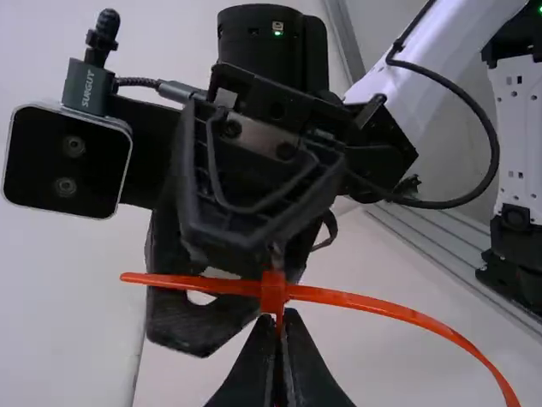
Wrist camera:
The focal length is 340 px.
[request] Please tell me the depth of the point at (490, 34) as seen from the camera. No need to be exact.
[reply] 278 mm
[request] What's the distance to the point at (338, 245) from the camera position? No need to be exact.
[reply] 862 mm
[request] Please tell me the depth of the point at (236, 138) as seen from the camera. No need to be exact.
[reply] 128 mm
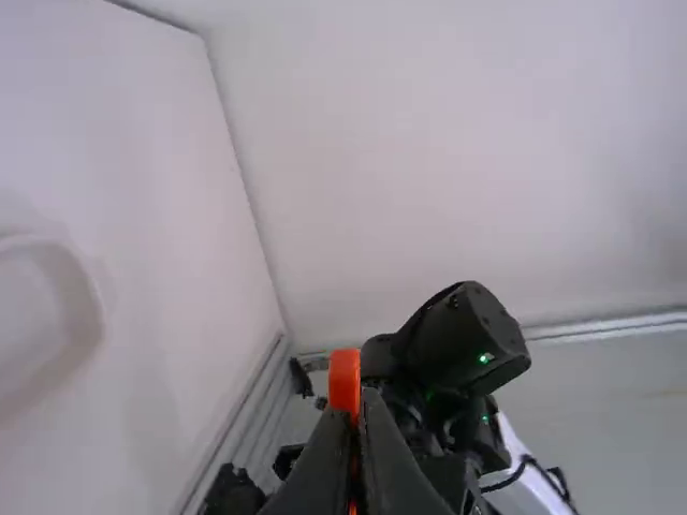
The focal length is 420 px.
[request] Please tell me the depth of the point at (175, 494) as seen from the camera. No need to be exact.
[reply] 567 mm
[request] What's the distance to the point at (608, 303) from the camera position? No need to be exact.
[reply] 942 mm
[request] Please tell me the depth of the point at (395, 462) as seen from the camera. No need to be exact.
[reply] 63 mm
